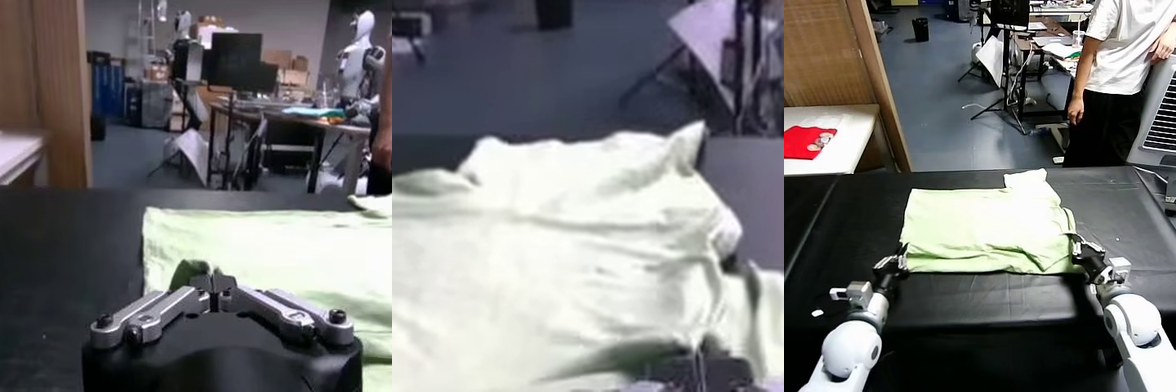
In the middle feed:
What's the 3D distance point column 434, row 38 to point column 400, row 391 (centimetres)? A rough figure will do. 498 centimetres
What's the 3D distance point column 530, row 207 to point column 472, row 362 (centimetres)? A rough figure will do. 15 centimetres
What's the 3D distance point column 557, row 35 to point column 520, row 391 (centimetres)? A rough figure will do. 487 centimetres
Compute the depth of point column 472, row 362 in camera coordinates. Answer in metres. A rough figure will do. 0.31 metres
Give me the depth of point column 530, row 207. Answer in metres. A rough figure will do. 0.45 metres
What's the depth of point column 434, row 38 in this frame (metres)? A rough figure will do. 5.07 metres
